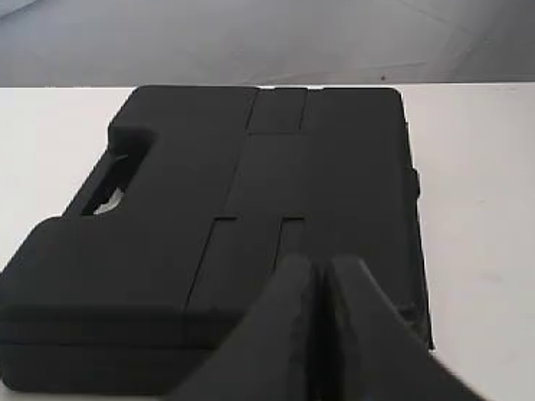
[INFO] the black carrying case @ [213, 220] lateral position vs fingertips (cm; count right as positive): -5.3
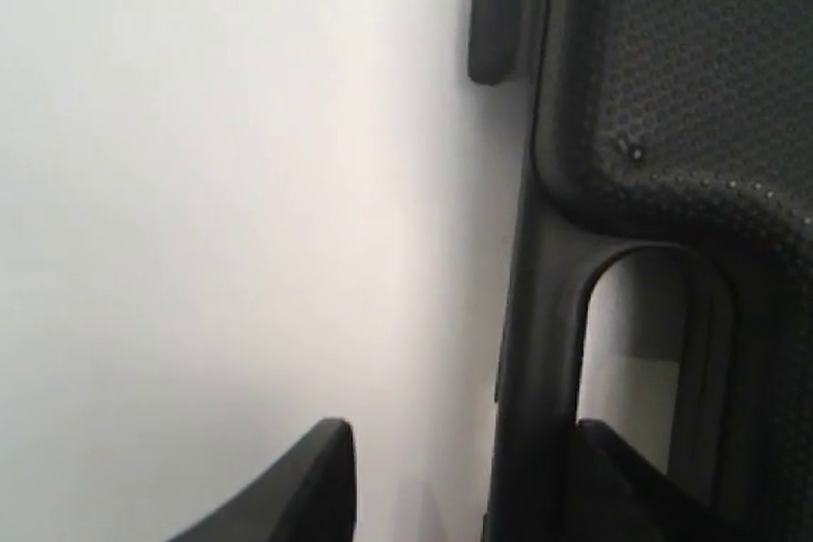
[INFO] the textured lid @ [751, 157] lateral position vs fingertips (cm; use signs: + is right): +4.0
